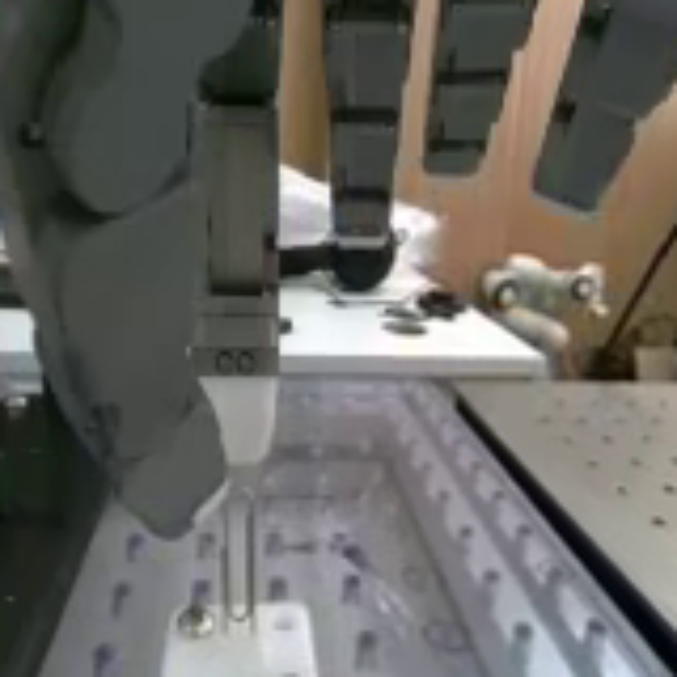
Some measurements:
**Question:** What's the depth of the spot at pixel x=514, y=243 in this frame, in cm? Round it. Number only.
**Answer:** 283

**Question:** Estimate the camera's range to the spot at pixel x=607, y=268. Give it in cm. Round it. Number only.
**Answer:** 298

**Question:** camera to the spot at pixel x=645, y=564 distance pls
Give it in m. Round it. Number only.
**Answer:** 0.22

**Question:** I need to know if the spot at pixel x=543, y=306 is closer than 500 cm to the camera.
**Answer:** Yes

